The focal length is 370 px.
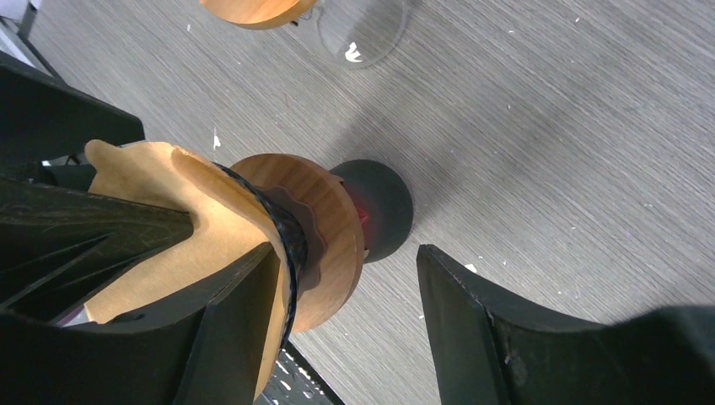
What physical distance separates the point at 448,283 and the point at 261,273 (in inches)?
2.44

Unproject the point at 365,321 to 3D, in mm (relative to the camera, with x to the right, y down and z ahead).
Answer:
(12, 108, 345)

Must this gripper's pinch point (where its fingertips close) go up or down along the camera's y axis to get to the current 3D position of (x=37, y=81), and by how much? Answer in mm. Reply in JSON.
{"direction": "up", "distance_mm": 75}

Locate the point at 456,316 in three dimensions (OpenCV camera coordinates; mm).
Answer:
(27, 29, 96)

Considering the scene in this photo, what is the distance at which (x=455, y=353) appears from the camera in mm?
96

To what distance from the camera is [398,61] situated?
30.2cm

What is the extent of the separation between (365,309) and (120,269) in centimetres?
22.9

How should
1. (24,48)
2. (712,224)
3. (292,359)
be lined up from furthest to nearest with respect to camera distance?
(24,48)
(292,359)
(712,224)

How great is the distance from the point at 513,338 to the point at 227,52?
0.38 meters

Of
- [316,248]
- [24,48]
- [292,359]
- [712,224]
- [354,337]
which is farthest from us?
[24,48]

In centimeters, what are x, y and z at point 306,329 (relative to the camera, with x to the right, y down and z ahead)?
(-2.5, 6.6, 19.7)

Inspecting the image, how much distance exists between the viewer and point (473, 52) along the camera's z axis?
11.02 inches

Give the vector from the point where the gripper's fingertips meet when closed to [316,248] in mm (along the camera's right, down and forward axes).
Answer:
(-15, 3, 35)

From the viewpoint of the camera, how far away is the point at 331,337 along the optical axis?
0.36 m

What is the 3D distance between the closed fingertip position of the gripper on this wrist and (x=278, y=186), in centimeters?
6.2

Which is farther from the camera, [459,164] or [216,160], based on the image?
[216,160]

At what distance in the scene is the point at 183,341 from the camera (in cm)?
6.8

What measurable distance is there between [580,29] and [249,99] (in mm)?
284

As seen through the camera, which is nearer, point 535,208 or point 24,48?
point 535,208

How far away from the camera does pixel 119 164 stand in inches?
5.45

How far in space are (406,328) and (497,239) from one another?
115 millimetres

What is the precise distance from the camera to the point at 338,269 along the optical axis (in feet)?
0.60

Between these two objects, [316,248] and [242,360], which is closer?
[242,360]

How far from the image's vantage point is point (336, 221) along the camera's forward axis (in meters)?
0.18

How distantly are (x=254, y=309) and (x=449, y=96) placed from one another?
0.24 m

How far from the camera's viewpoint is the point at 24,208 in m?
0.11

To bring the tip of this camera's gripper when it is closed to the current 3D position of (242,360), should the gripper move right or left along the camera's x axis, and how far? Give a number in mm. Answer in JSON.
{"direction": "left", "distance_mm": 28}
